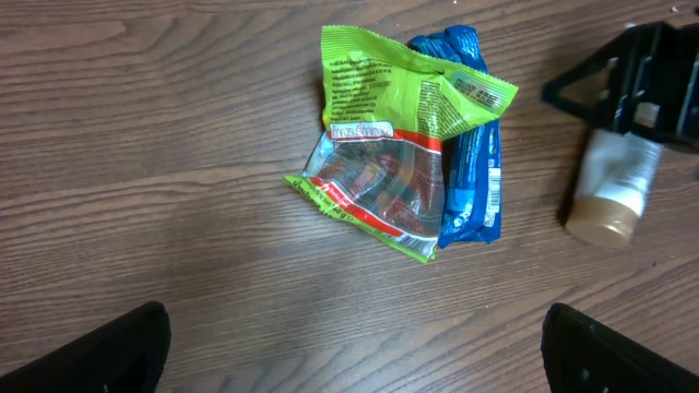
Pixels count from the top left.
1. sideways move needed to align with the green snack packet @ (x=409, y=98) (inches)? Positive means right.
1.6
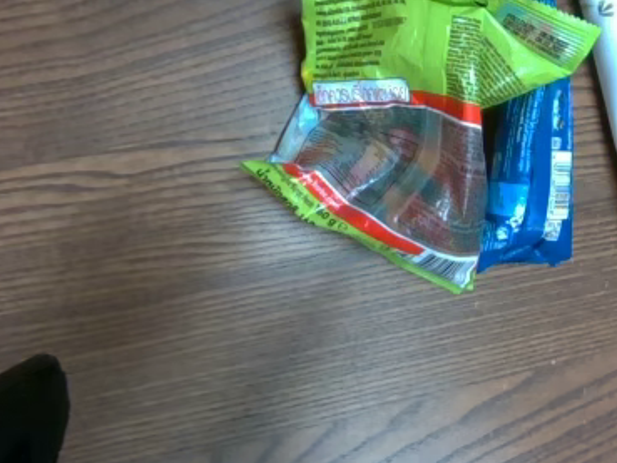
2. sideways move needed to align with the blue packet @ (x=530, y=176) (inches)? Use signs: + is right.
3.8
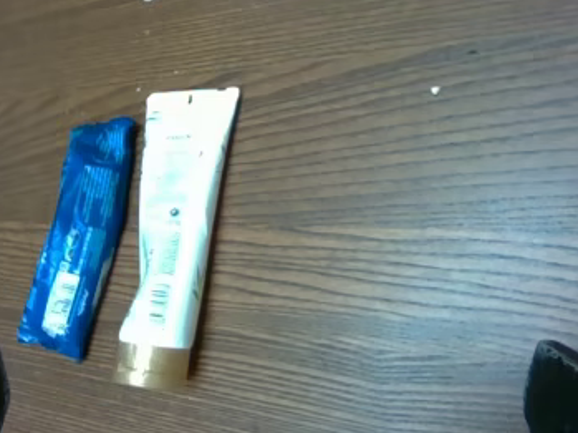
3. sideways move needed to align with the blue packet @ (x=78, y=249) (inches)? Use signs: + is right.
-5.4
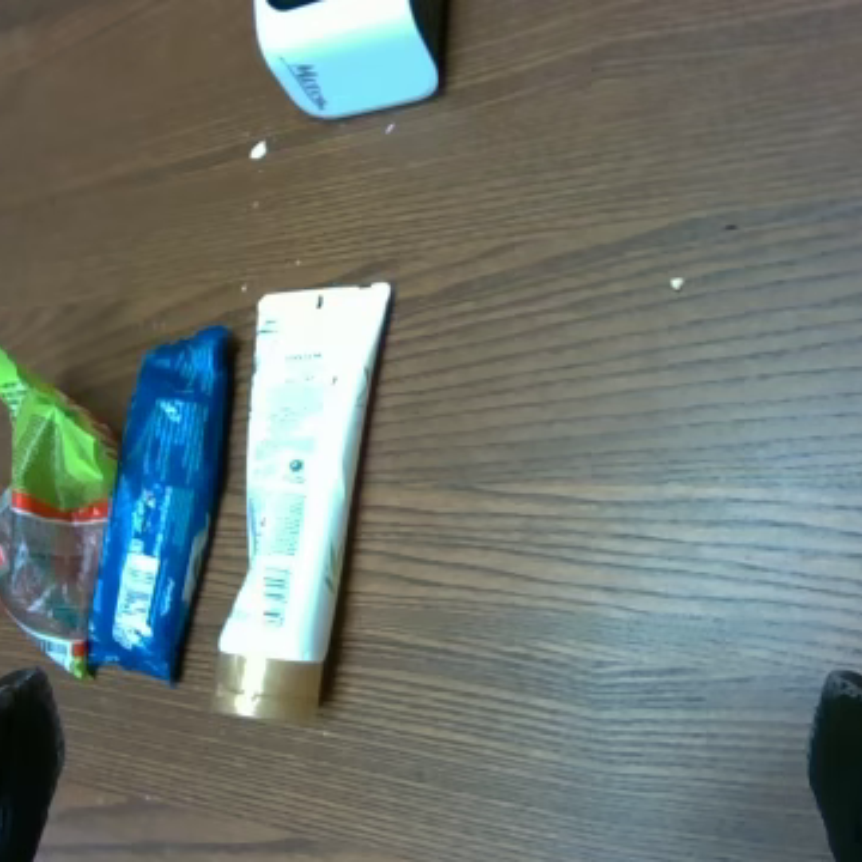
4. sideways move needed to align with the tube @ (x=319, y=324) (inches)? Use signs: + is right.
-2.3
